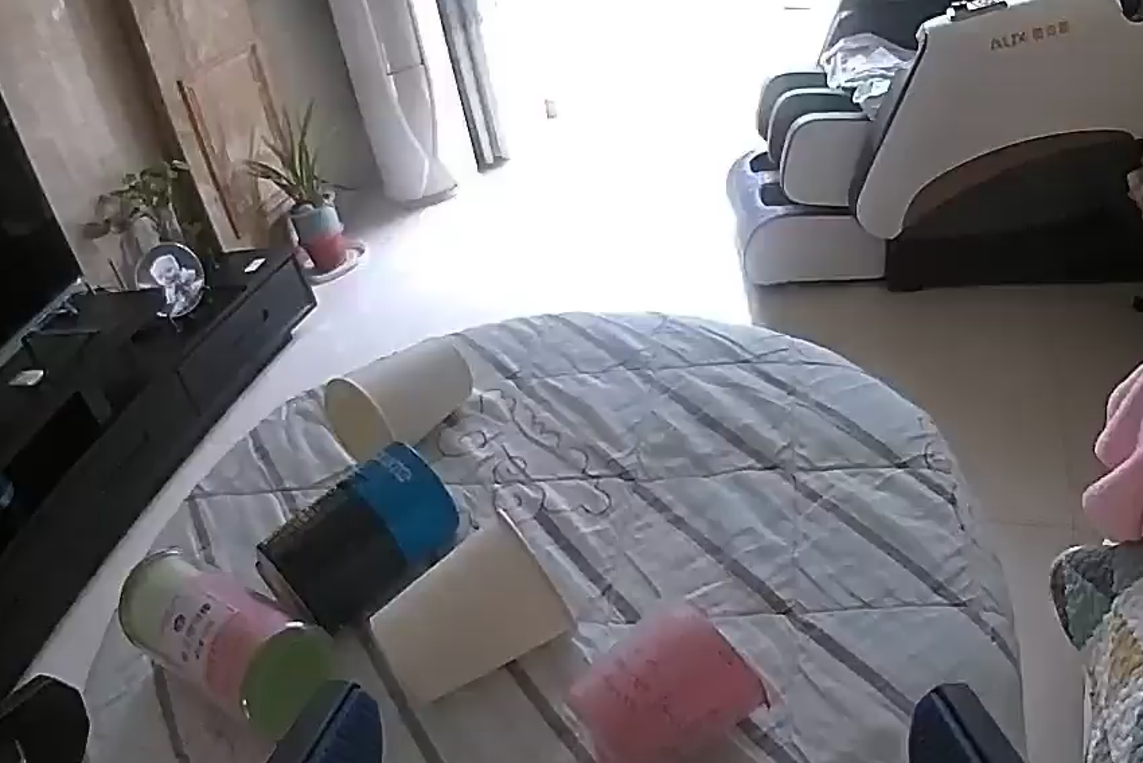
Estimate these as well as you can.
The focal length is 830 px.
Operator: If they were exactly equal in size, which would fill more of the frame: the pink cup @ 667,691 or the white cup @ 405,393?
Robot: the pink cup
Operator: Would the pink cup @ 667,691 need a longer hook than the white cup @ 405,393 to pull it in to the camera?
Robot: no
Operator: If someone pokes the right side of the pink cup @ 667,691 from the camera's perspective, does it slide farther or closer with respect to the white cup @ 405,393?
Robot: closer
Operator: Would denying that the pink cup @ 667,691 is to the right of the white cup @ 405,393 be a mistake?
Robot: yes
Operator: Sweeping a ruler's edge top-to-bottom across the picture, which object does it meet first, the white cup @ 405,393 or the pink cup @ 667,691?
Robot: the white cup
